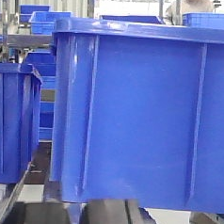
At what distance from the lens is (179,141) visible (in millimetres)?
458

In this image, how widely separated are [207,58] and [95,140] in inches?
5.11

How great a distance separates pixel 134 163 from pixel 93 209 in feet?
1.153

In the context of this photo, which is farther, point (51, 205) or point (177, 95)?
point (177, 95)

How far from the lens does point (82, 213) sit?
0.100m

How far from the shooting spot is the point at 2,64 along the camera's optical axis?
0.575m

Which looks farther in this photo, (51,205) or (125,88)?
(125,88)

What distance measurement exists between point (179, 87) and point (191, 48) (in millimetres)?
38

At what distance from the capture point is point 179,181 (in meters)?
0.465

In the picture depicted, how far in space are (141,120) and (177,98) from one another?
0.130ft

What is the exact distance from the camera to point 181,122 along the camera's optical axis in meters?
0.454

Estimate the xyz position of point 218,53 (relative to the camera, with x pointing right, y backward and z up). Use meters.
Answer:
(0.099, -0.443, 0.055)

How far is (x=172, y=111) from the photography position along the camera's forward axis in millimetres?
449

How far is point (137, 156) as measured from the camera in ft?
1.474

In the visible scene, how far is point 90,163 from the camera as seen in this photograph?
0.438 meters

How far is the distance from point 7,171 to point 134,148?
1.045 ft

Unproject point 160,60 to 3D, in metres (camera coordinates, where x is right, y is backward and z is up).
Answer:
(0.044, -0.433, 0.047)

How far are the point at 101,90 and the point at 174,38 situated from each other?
7.9cm

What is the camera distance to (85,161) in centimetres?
43.3

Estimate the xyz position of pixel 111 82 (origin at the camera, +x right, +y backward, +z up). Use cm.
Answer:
(0.0, -42.3, 2.7)
